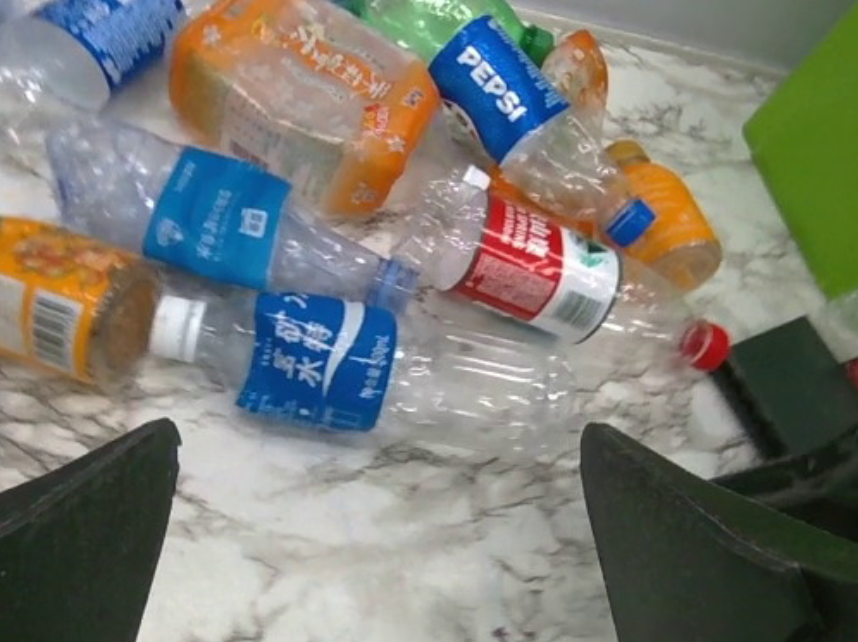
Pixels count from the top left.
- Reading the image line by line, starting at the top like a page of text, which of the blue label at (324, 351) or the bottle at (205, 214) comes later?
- The blue label.
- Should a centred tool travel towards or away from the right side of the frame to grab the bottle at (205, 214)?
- Away from.
